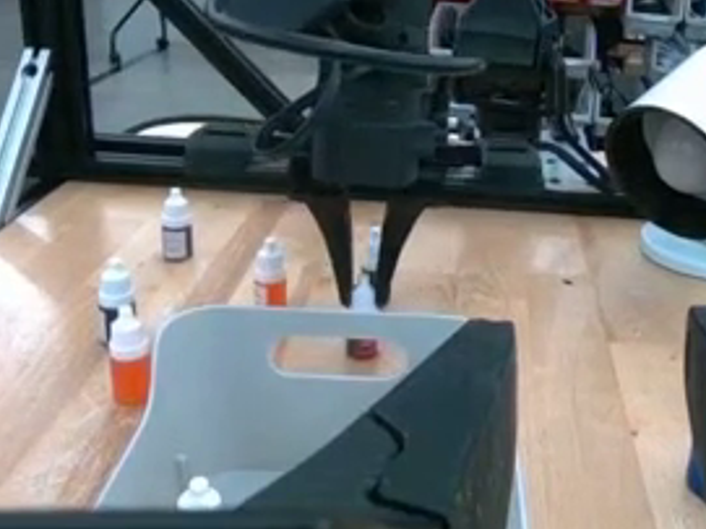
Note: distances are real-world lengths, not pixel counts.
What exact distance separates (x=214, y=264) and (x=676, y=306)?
30.7 cm

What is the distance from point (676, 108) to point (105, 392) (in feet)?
1.195

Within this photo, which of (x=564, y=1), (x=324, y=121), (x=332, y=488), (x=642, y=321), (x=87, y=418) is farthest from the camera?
(x=564, y=1)

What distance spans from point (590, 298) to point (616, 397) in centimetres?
11.5

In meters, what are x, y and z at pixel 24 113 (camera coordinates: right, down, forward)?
(-0.236, -0.114, 0.674)

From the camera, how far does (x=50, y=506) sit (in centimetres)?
39.5

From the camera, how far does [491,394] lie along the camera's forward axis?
0.079 m

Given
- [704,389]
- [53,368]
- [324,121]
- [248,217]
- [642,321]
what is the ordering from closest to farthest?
1. [704,389]
2. [324,121]
3. [53,368]
4. [642,321]
5. [248,217]

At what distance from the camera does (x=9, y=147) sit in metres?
0.664

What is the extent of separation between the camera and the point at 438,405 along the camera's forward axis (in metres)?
0.077

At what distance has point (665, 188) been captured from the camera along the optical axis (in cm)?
56.5

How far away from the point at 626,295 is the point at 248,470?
0.282 m

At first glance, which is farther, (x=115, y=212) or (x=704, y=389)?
(x=115, y=212)

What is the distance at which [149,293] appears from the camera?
554mm

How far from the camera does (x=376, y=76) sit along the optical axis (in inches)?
15.14

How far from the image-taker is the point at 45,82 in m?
0.688

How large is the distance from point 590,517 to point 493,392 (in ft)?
1.022

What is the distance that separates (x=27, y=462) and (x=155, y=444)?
0.305 ft

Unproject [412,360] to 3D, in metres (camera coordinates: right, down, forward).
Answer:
(0.028, 0.041, 0.374)

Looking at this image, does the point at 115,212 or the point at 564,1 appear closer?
the point at 115,212

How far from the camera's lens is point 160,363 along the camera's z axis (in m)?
0.356

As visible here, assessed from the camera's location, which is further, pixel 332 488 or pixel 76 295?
pixel 76 295

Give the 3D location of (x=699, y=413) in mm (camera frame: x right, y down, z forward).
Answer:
(40, 17, 94)
